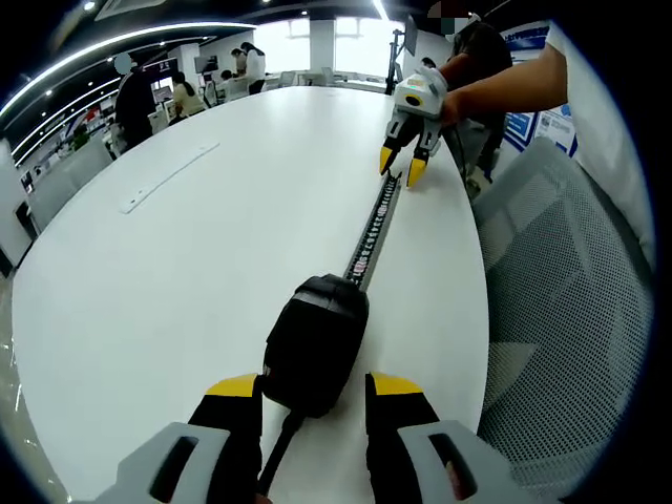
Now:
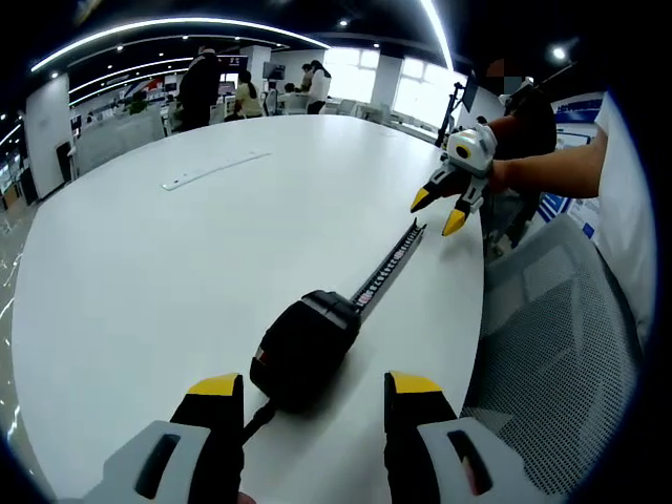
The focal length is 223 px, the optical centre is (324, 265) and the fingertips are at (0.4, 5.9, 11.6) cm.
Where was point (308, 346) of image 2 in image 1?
[318, 350]
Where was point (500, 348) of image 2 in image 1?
[506, 279]
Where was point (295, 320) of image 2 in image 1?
[297, 322]
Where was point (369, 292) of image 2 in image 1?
[362, 258]
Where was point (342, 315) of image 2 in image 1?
[346, 300]
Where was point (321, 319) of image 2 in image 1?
[325, 314]
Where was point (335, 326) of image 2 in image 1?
[342, 316]
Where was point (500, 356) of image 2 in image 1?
[508, 287]
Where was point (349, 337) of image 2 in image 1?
[360, 323]
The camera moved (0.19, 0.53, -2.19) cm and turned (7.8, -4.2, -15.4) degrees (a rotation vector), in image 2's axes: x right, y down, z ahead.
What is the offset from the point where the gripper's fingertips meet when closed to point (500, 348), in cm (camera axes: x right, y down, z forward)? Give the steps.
Same point in image 1: (506, 279)
Lens distortion: too large to triangulate
Depth by eye ≈ 20.3 cm
Right of the camera ≈ 22.3 cm
Down from the camera ≈ 10.5 cm
From the fingertips = (right, down, depth) - fingertips = (22.3, 10.5, 20.3) - (0.4, 5.9, 11.6) = (21.9, 4.6, 8.7) cm
Is that point where the fingertips would close? no
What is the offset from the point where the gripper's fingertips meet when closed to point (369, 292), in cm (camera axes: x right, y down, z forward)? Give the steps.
Same point in image 1: (362, 258)
Lens distortion: small
Without the rotation = (362, 258) rotated by (-7.8, 4.2, 15.4) degrees = (376, 301)
Shift in y = 301 - 292 = 9 px, too small to triangulate
Depth by eye ≈ 24.6 cm
Right of the camera = (x - centre x) · depth / focal length = (369 - 324) · 24.6 / 223 = 5.0 cm
Down from the camera = (y - centre y) · depth / focal length = (292 - 265) · 24.6 / 223 = 3.0 cm
From the fingertips = (right, down, depth) - fingertips = (5.0, 3.0, 24.6) - (0.4, 5.9, 11.6) = (4.6, -2.9, 13.0) cm
Is that point where the fingertips would close? no
